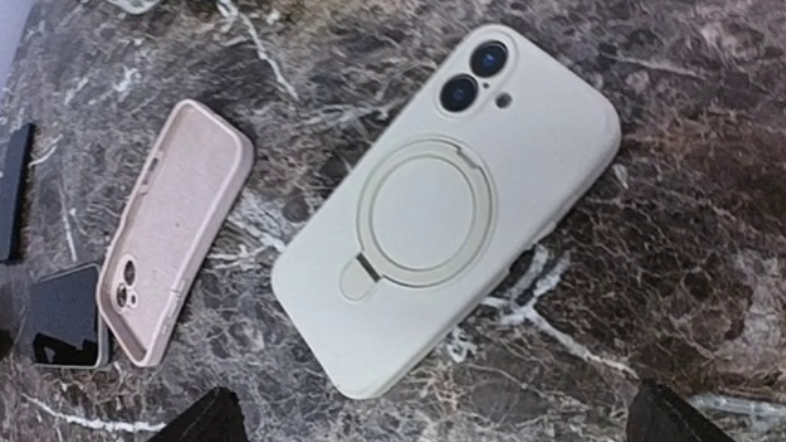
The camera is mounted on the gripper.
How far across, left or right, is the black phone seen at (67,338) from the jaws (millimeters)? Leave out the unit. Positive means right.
-275

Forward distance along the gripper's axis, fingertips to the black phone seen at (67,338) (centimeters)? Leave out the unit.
14.7

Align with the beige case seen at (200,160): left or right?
left

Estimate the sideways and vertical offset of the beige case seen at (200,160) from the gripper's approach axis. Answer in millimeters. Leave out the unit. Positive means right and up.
-134, -28

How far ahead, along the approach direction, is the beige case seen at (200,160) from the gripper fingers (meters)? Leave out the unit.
0.178

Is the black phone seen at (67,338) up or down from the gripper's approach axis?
down

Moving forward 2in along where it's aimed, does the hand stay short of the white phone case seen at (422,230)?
Yes.

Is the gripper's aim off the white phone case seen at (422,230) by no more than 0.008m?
No.

